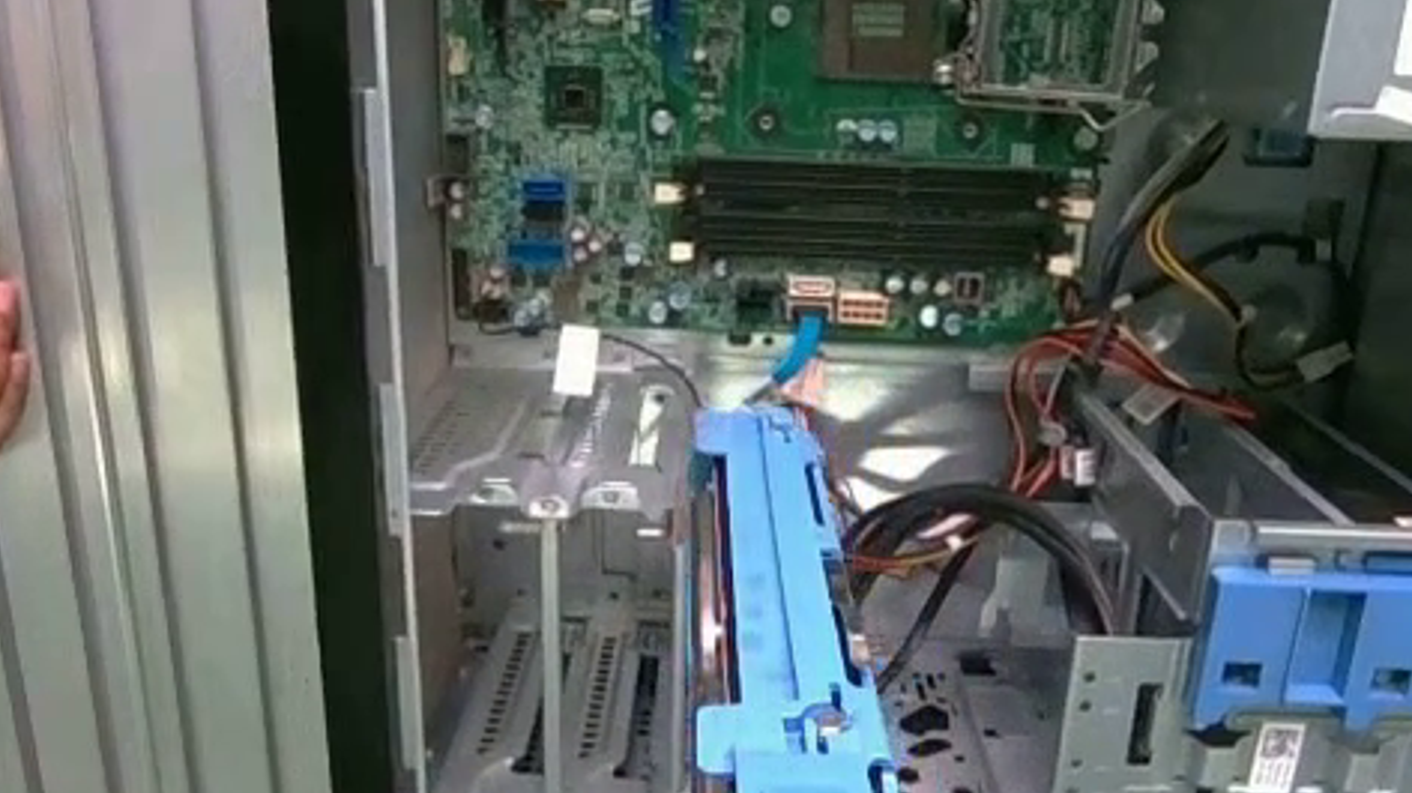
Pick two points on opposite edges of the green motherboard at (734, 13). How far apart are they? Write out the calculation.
Physical size ≈ 25.2 cm
Endpoints: (442, 9), (1151, 19)
Size in the image = √((1151 - 442)² + (19 - 9)²) = 709 px
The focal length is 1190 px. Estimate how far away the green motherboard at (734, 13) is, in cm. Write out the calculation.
Depth = focal length × physical size / size in the image = 1190 × 25.2 / 709 = 42.3 cm
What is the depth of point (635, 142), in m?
0.442
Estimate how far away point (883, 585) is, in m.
0.510
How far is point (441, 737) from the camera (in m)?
0.427
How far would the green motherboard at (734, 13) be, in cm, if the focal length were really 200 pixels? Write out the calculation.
Depth = focal length × physical size / size in the image = 200 × 25.2 / 709 = 7.1 cm
